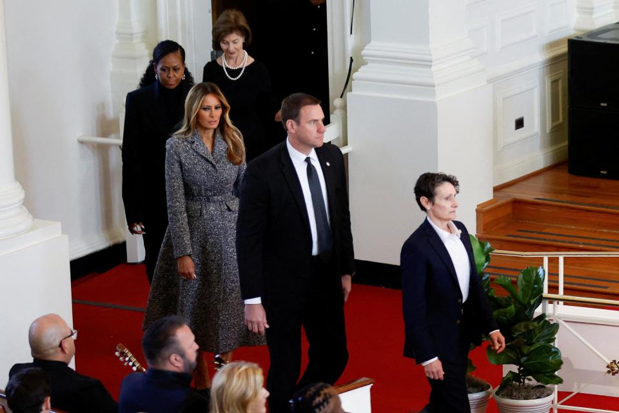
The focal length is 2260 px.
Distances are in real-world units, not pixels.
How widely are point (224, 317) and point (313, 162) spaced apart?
1.70 meters

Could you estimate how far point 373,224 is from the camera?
14.6 m

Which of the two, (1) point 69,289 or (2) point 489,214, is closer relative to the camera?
(1) point 69,289

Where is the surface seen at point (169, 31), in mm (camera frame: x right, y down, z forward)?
(-980, -1229, 15836)

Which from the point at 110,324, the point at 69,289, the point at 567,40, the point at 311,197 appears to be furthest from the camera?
the point at 567,40

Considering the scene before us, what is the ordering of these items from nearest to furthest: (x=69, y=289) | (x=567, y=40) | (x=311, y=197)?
(x=311, y=197) → (x=69, y=289) → (x=567, y=40)

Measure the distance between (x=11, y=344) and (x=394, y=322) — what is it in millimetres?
3447

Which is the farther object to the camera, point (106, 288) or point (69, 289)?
point (106, 288)

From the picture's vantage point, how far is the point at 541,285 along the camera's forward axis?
9.91m

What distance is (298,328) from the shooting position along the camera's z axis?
382 inches

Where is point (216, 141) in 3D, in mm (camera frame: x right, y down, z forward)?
(-450, -313, 10898)

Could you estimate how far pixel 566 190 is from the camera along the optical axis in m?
16.2

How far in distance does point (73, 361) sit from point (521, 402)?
110 inches

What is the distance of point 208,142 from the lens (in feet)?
35.7

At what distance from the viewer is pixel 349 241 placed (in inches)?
384

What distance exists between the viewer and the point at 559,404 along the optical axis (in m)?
10.5

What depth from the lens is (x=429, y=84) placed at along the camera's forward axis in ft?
45.5

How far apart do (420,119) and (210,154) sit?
3.35 metres

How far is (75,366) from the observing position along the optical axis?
11.9 meters

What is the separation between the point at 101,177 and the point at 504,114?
3.00 m

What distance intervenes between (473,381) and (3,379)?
2.18 metres

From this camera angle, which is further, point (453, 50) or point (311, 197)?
point (453, 50)

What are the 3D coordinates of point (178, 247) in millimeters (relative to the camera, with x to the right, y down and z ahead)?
(-628, 196, 10789)
